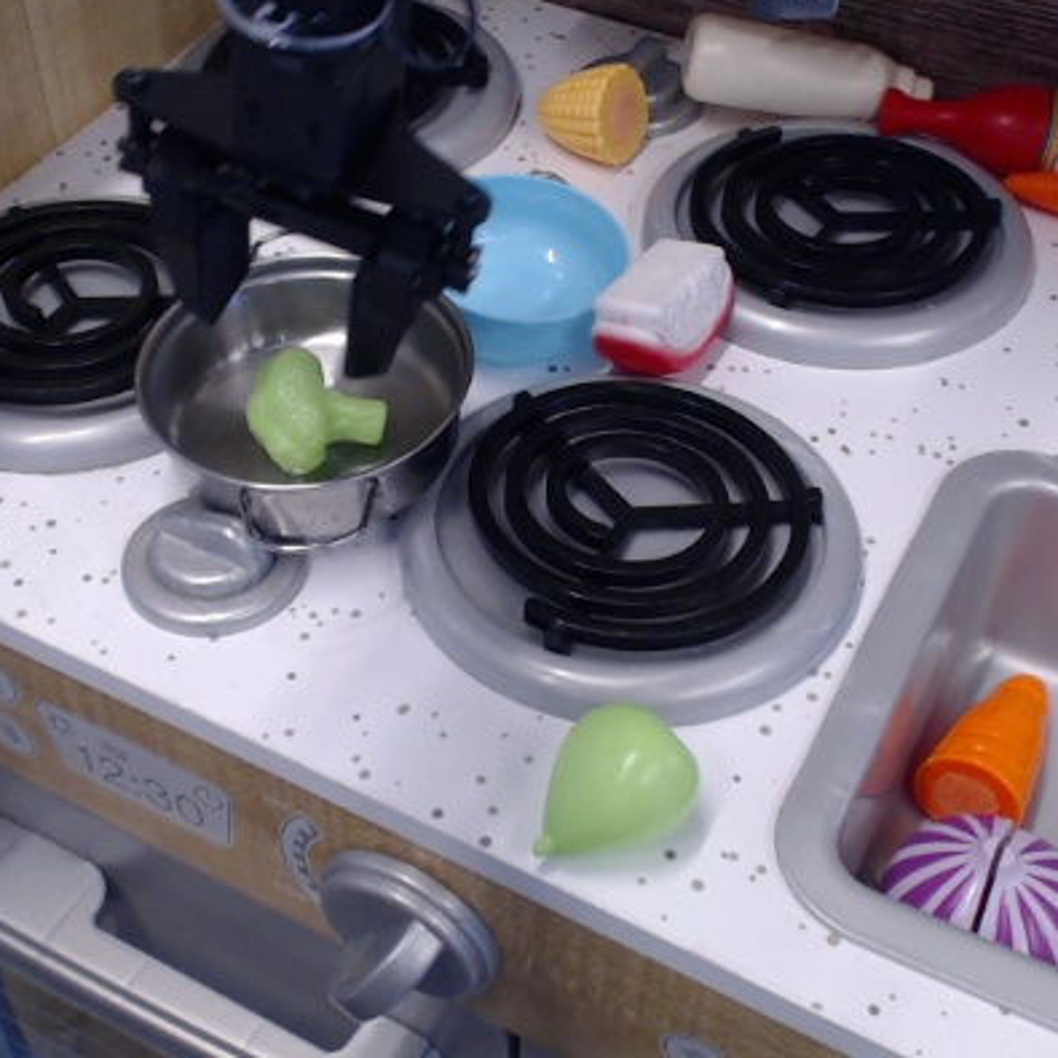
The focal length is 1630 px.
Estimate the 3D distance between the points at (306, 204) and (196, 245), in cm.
3.3
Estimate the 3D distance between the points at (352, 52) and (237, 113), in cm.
4.2
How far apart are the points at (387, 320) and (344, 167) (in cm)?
4.4
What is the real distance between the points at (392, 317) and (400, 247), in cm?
2.2
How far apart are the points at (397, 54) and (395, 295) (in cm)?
6.1
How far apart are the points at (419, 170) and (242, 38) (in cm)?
6.0
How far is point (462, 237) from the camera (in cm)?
41.5
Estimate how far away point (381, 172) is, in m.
0.410
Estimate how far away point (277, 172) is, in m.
0.405
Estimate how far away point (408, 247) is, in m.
0.415
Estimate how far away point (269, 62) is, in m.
0.383
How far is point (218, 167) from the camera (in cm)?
43.0
